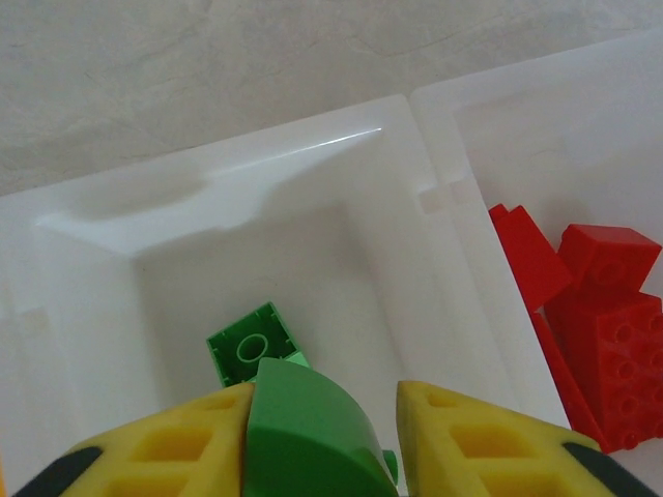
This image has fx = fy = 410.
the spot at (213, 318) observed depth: 18 cm
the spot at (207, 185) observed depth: 12 cm
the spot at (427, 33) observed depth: 22 cm
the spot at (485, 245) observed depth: 12 cm
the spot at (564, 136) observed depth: 21 cm
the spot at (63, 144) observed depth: 19 cm
